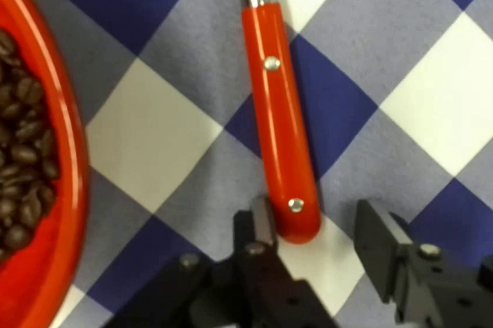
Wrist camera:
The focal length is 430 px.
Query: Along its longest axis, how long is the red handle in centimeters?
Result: 8.5 cm
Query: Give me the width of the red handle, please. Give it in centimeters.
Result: 1.6 cm
